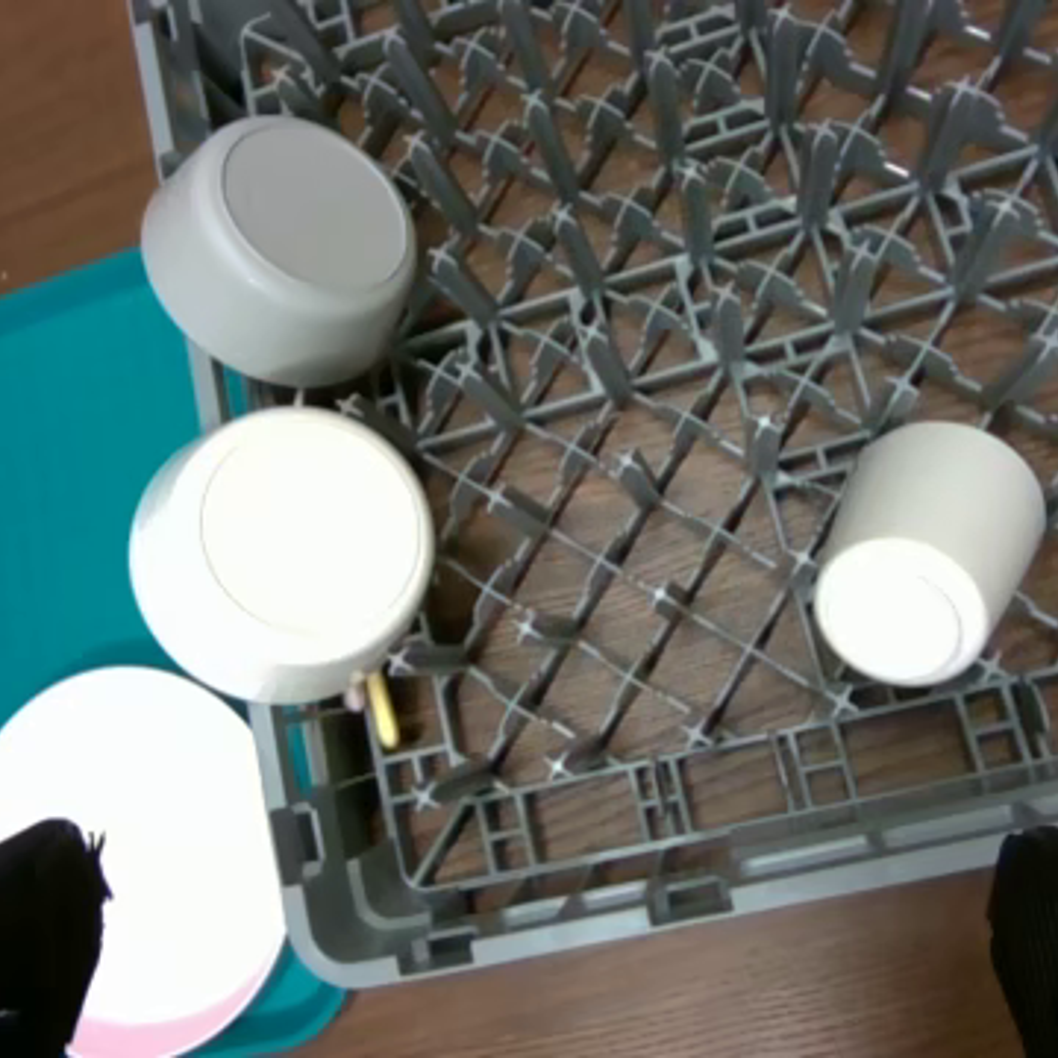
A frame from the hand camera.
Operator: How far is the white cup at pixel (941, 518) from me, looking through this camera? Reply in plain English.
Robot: The camera is 31.8 cm from the white cup at pixel (941, 518).
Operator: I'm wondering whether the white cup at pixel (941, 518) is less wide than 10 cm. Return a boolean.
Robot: True
